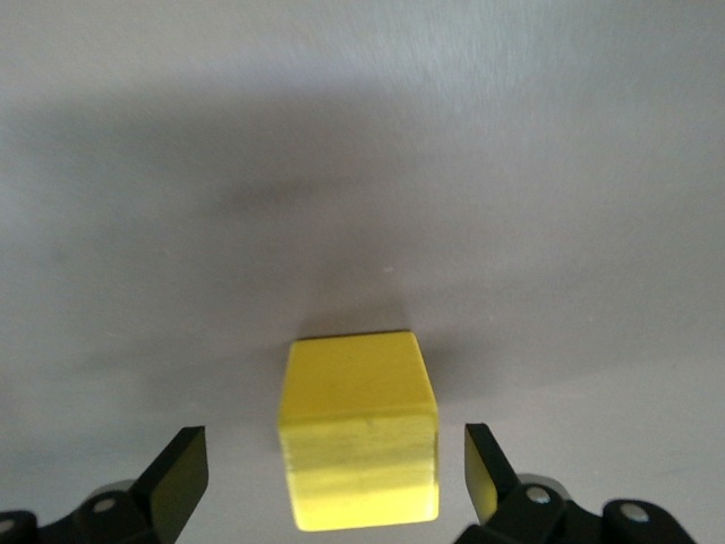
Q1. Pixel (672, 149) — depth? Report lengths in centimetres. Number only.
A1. 15.3

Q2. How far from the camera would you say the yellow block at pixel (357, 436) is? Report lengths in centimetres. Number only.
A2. 13.2

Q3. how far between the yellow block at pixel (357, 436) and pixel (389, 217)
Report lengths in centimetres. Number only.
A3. 7.5

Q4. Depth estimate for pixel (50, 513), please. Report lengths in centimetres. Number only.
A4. 20.1

